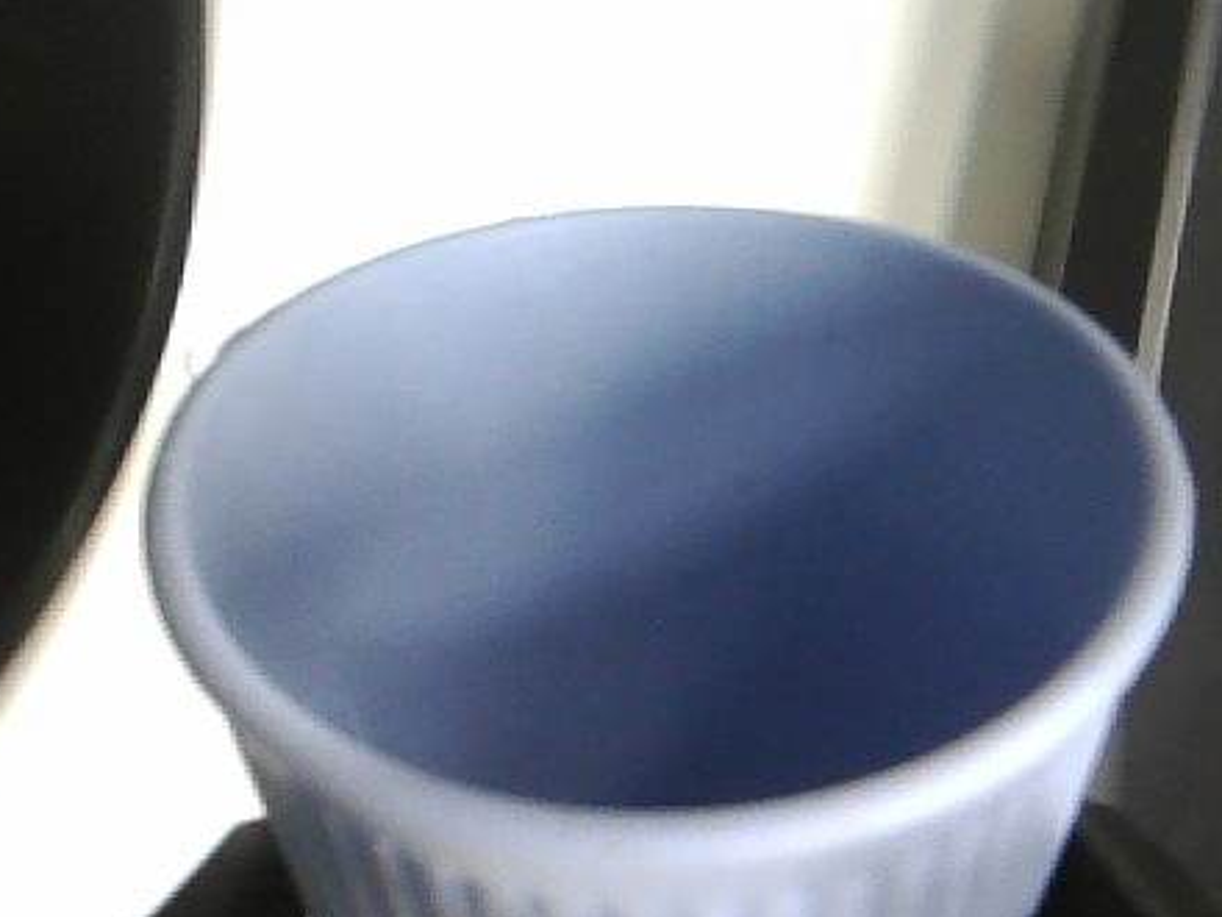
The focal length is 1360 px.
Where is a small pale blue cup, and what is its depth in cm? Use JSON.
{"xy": [670, 590], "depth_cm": 17.5}
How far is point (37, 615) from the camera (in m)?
0.189
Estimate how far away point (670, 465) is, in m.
0.168
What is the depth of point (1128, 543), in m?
0.116
